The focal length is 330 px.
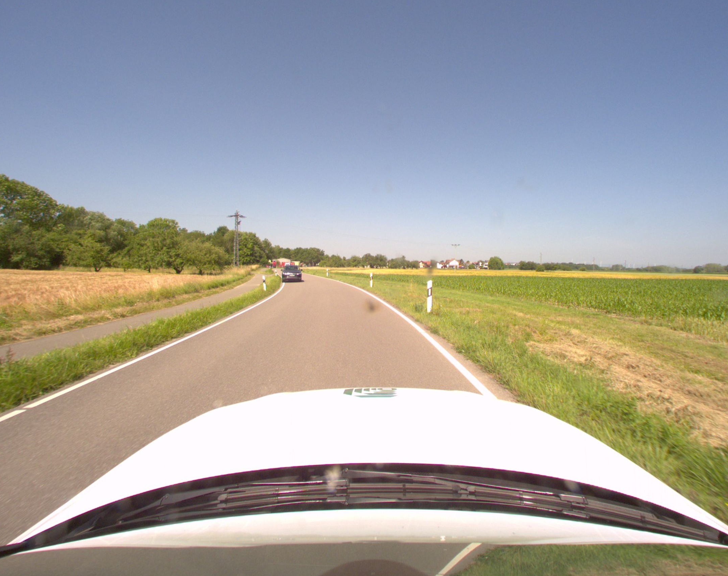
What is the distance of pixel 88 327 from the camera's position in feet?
33.1

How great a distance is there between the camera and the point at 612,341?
9.03 metres

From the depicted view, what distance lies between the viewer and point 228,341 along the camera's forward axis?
695 centimetres

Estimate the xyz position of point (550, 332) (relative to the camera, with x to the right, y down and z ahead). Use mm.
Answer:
(5255, 1219, 9326)

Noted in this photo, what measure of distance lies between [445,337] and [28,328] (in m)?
11.1

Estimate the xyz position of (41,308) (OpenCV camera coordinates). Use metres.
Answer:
(-10.11, 0.61, 10.39)

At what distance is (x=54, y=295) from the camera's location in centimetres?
1311

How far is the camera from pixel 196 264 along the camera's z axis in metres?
46.7

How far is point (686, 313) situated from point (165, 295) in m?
23.2

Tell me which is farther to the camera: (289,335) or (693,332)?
(693,332)

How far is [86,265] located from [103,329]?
167ft

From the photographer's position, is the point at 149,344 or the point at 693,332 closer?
the point at 149,344

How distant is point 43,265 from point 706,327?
73367 mm

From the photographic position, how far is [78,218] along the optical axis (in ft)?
239

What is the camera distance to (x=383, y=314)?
33.3ft

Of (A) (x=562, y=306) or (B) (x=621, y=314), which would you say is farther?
(A) (x=562, y=306)

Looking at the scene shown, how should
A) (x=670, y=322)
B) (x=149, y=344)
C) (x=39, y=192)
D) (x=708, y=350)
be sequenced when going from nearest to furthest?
(x=149, y=344), (x=708, y=350), (x=670, y=322), (x=39, y=192)

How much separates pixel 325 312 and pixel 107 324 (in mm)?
6867

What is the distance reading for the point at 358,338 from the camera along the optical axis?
7.01 m

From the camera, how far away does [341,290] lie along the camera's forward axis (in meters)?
20.6

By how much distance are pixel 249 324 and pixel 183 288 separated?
43.4ft

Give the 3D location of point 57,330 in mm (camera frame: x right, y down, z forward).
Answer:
(-8475, 1130, 9198)

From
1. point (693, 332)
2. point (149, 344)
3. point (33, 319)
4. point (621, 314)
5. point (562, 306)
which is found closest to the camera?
point (149, 344)
